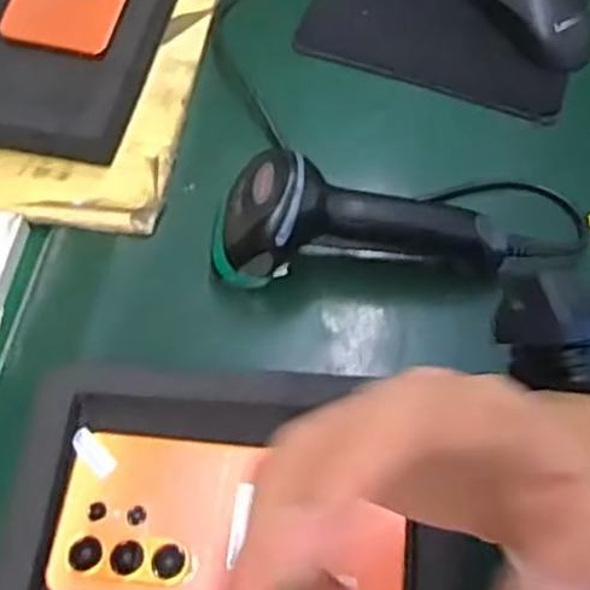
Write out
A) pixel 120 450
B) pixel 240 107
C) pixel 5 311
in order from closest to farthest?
pixel 120 450
pixel 5 311
pixel 240 107

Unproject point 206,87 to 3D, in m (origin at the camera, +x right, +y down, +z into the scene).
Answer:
(-0.061, -0.147, 0.536)

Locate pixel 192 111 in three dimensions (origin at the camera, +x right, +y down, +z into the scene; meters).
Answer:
(-0.070, -0.127, 0.526)

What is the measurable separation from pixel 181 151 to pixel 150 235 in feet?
0.212

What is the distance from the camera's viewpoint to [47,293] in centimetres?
46.9

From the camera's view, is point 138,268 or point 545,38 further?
point 545,38

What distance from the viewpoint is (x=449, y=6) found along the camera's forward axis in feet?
1.881

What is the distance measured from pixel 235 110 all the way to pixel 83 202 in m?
0.120

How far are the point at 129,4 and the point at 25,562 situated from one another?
0.361m

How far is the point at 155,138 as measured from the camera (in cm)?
51.4

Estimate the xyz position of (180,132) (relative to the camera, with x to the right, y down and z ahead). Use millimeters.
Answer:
(-77, -111, 518)

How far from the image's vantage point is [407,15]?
57.3cm

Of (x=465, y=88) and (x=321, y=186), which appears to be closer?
(x=321, y=186)

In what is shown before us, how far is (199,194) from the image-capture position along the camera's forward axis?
0.505m

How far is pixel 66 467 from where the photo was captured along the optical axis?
16.04 inches

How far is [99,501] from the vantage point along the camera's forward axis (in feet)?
1.320

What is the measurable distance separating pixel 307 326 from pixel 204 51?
227mm

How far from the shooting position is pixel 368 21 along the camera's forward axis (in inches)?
22.46

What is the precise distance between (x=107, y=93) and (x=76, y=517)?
257 mm

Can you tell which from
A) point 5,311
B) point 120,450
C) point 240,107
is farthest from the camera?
point 240,107

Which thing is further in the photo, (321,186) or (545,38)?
(545,38)

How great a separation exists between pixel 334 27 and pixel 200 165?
16.0cm

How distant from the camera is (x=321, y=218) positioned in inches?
16.98
